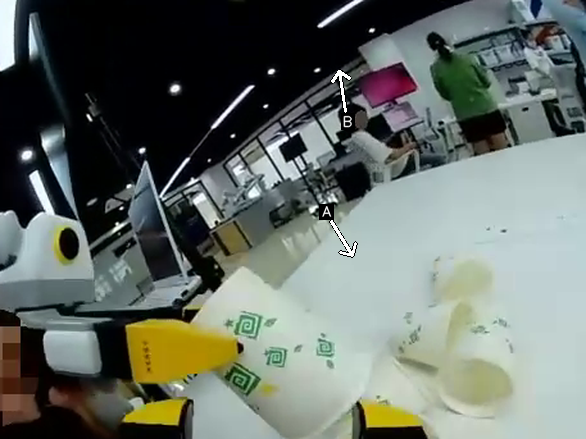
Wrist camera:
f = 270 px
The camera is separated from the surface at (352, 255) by 2.0 ft.
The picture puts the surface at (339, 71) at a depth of 14.7 ft.
